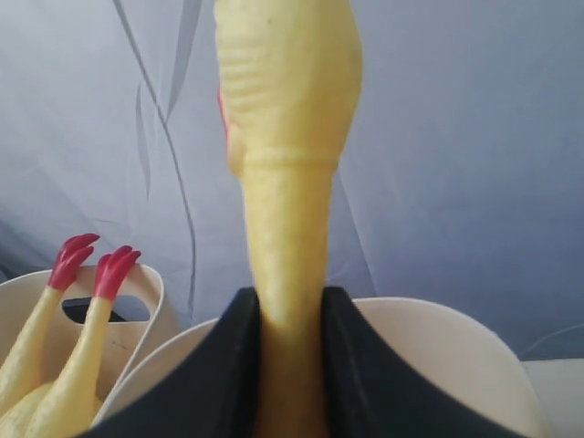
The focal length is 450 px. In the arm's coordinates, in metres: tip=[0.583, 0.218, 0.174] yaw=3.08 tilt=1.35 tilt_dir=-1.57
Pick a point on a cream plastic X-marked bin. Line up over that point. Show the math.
Cream plastic X-marked bin: at (142, 277)
Spot straight below the gripper: (288, 318)
Offset right in the picture: about -0.123 m
Offset up in the picture: about 0.138 m
Picture right, in the arm's axes = (cos(yaw), sin(yaw)) = (cos(3.08), sin(3.08)) = (-0.998, 0.062)
Picture up, in the arm's axes = (-sin(yaw), cos(yaw)) = (-0.062, -0.998)
Move = offset right * picture right + offset up * picture up = -0.123 * (-0.998, 0.062) + 0.138 * (-0.062, -0.998) = (0.114, -0.145) m
Target = tip + move = (0.583, 0.218) + (0.114, -0.145) = (0.697, 0.073) m
Length of the move = sqrt(0.114^2 + (-0.145)^2) = 0.184 m
Already lined up (within 0.02 m)? 0.184 >= 0.02, so no
